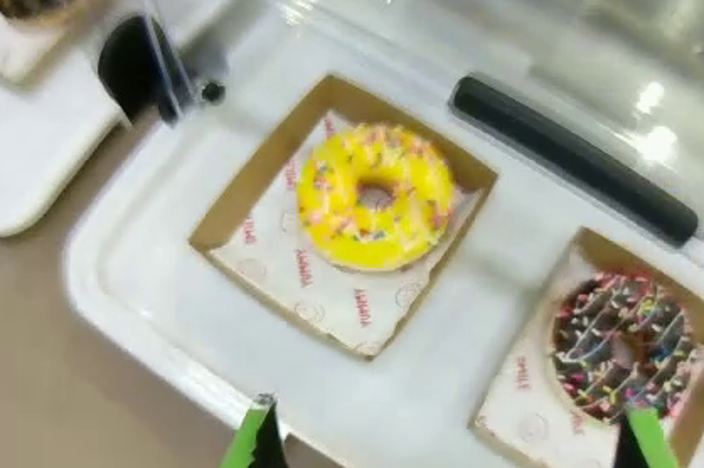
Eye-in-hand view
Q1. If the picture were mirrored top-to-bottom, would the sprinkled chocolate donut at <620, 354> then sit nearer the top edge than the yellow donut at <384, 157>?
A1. yes

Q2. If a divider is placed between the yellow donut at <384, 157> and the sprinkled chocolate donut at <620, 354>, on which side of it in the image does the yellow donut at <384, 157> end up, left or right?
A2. left

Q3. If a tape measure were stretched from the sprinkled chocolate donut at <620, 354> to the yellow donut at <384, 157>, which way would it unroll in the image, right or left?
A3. left

